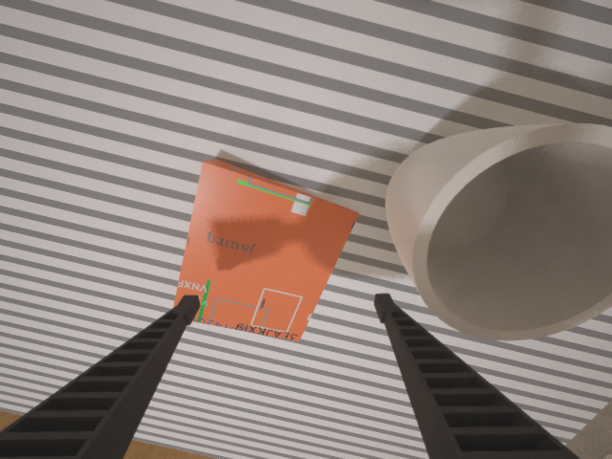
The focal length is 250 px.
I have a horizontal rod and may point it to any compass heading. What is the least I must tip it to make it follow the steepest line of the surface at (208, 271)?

~10 degrees

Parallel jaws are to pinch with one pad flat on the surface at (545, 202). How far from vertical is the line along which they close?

~85 degrees

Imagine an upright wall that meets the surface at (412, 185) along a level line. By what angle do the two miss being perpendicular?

~88 degrees

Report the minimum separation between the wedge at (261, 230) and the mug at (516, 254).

~15 mm

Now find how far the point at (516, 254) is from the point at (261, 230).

~136 mm

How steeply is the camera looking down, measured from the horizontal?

~68 degrees

